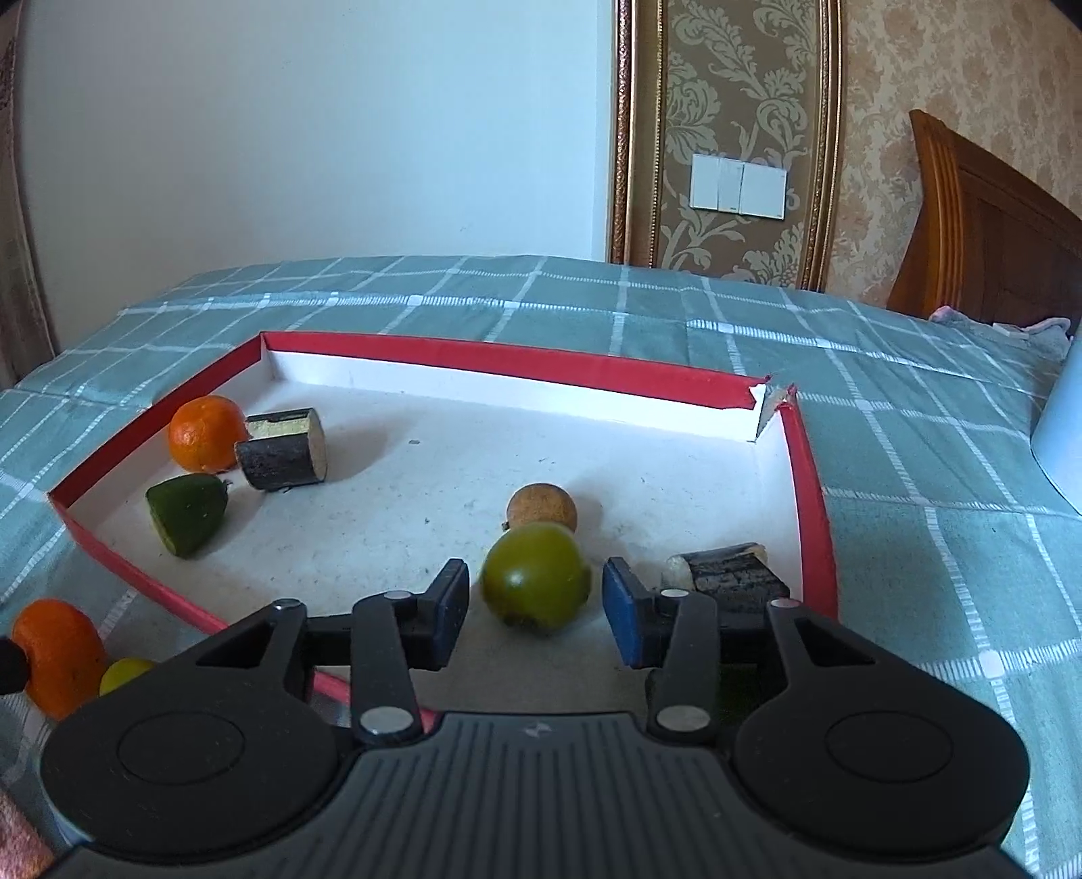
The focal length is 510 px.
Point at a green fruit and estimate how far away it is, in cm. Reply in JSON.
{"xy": [535, 575], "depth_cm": 14.4}
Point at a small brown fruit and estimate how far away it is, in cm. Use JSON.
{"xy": [539, 502], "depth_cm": 17.9}
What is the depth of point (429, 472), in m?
0.226
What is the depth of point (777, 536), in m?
0.187
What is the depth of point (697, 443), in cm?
24.4
